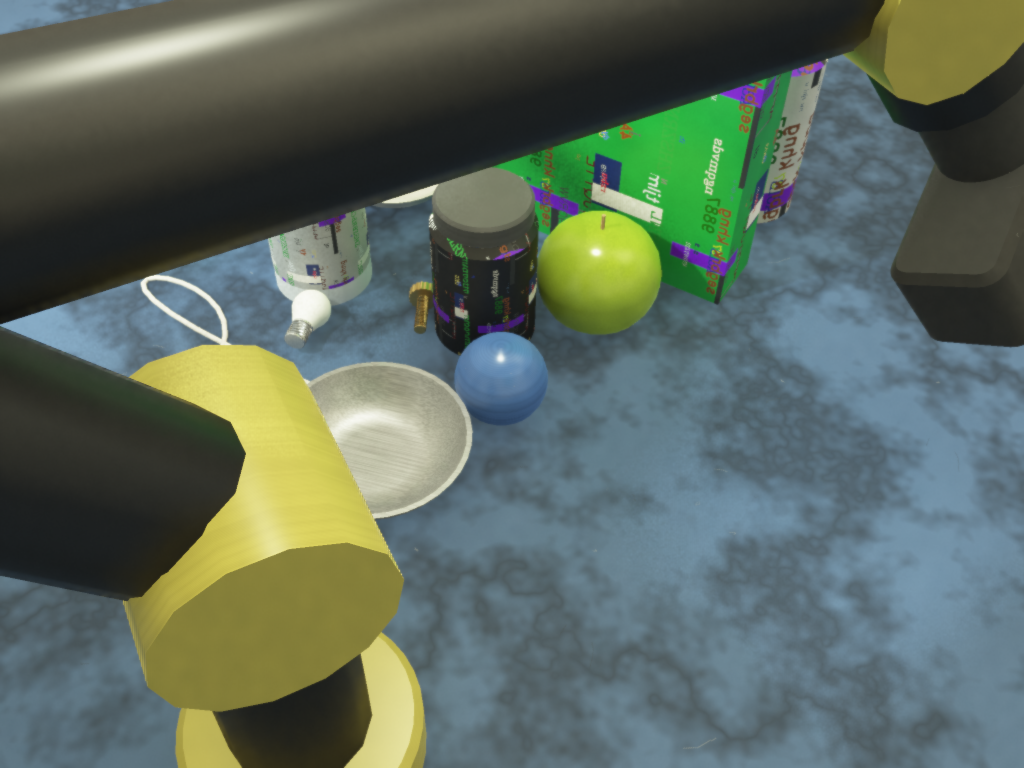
Find the real distance, not the image one, between the ball at <501, 378> and the bulb at <307, 317>. Answer in centimetres. Digits only.
Answer: 14.6
If I'm looking through this camera, how far away is the jar at <483, 257> (centimetres)? Digits only.
Answer: 60.2
Checking: how far is the jar at <483, 257> from pixel <994, 308> (centimetres)? Digits only.
Answer: 26.7
Give me the direct distance from pixel <586, 260> to the bolt at <421, 304>. Answer in centimetres. Digits only.
Answer: 11.6
Find the real distance, not the image one, between pixel <939, 69> and pixel <328, 341>. Answer in centimetres. Digits only.
Answer: 40.4
Work out how far the ball at <501, 378> is from the camera's viewpoint. Answer in centimetres. Digits only.
Answer: 59.7
